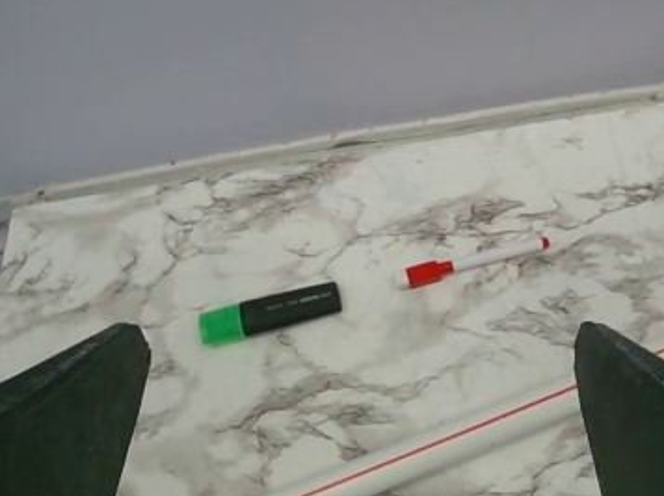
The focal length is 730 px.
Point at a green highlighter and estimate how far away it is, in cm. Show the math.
Position in the image: (285, 309)
Edge pixels: (199, 331), (340, 295)
Apparent size = √((340 - 199)² + (331 - 295)²) = 146 px
Actual size ≈ 10.6 cm
Distance from the camera = focal length · actual size / apparent size = 730 · 10.6 / 146 = 53.0 cm
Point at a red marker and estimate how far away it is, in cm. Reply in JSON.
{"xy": [430, 272], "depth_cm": 52.8}
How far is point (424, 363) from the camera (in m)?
0.51
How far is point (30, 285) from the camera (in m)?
0.60
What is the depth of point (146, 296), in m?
0.57
